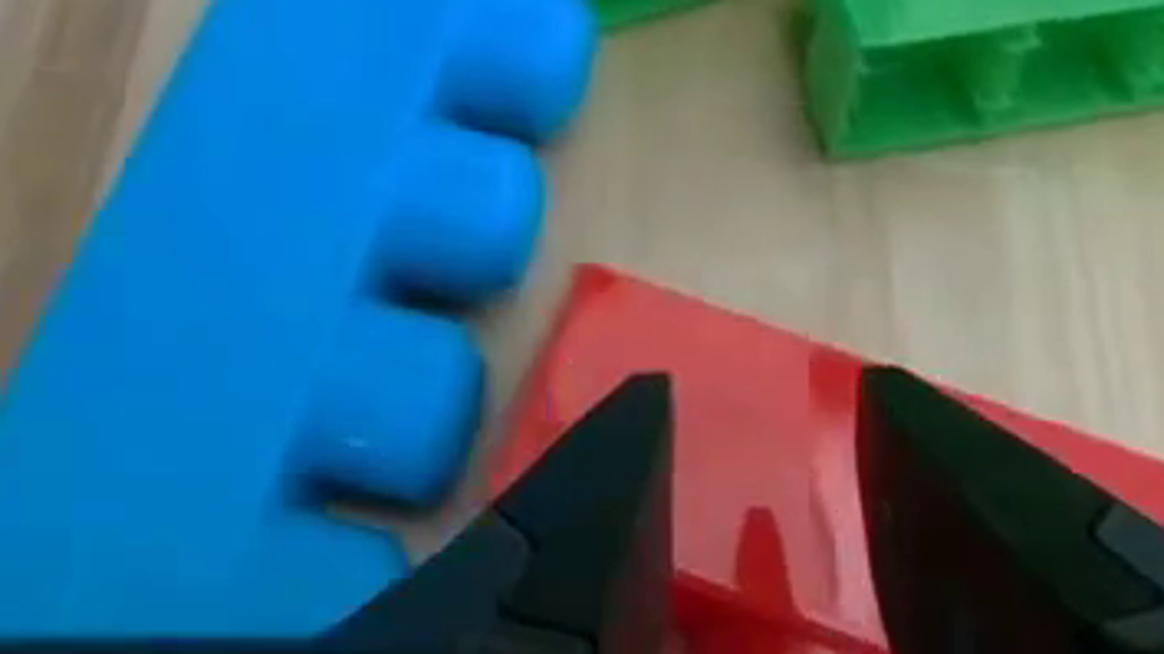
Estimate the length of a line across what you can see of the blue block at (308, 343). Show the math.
Physical size ≈ 6.0 cm
Endpoints: (93, 227), (472, 431)
Size in the image = √((472 - 93)² + (431 - 227)²) = 430 px
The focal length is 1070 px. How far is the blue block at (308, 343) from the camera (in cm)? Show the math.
Depth = focal length × physical size / size in the image = 1070 × 6.0 / 430 = 14.9 cm
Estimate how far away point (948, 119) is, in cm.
19.7
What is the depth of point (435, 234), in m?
0.156
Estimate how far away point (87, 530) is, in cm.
13.1
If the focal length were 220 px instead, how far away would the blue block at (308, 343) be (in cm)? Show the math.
Depth = focal length × physical size / size in the image = 220 × 6.0 / 430 = 3.1 cm
